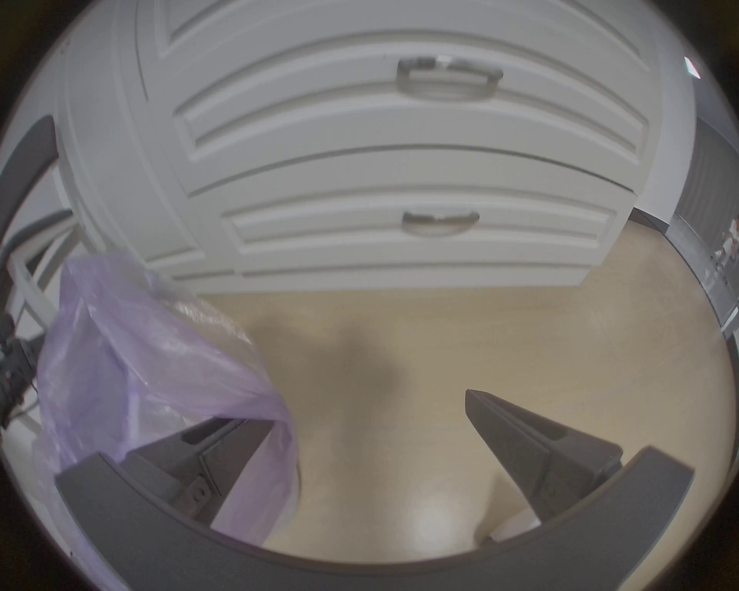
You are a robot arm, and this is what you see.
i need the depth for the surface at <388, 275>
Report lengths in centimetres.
37.5 centimetres.

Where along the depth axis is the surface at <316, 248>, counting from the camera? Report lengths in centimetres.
32.5 centimetres.

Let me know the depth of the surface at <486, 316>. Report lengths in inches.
13.4 inches.

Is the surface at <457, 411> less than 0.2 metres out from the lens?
No.

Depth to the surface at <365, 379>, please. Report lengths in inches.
11.6 inches.

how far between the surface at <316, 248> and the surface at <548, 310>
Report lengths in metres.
0.474 metres.

